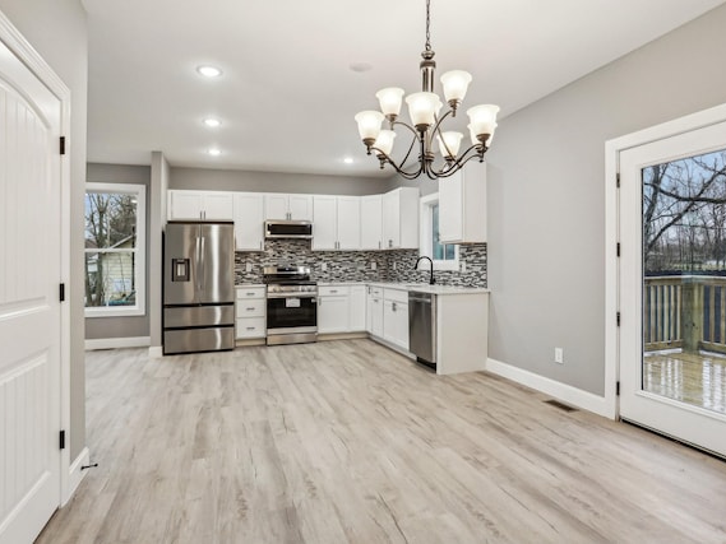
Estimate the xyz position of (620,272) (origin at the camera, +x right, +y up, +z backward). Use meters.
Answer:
(1.85, 0.00, -3.07)

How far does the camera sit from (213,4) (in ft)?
7.81

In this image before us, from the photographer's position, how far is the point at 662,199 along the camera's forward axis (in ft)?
9.34

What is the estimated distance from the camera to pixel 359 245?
667 centimetres

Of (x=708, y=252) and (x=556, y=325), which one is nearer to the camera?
(x=708, y=252)

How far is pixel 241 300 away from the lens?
231 inches

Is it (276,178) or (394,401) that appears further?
(276,178)

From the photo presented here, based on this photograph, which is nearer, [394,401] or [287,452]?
[287,452]

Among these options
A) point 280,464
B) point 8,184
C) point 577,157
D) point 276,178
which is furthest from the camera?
point 276,178

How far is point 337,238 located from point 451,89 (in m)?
4.46

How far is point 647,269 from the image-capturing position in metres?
2.94

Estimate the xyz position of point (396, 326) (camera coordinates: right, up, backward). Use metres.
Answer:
(0.42, -0.70, -5.39)

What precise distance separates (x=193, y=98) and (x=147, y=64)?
2.12 ft

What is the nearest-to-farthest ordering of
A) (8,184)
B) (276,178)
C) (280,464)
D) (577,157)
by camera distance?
(8,184) < (280,464) < (577,157) < (276,178)

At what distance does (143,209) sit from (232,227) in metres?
1.51

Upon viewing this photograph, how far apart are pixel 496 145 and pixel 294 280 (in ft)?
11.5

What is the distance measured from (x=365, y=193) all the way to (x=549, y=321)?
4.15 meters

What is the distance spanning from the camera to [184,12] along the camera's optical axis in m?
2.45

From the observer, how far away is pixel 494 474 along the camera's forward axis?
2308mm

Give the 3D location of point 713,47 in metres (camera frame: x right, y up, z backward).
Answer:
(2.03, 1.30, -2.49)

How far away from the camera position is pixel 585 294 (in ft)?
11.0

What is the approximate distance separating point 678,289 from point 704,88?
1224mm

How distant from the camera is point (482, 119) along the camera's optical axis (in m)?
2.28
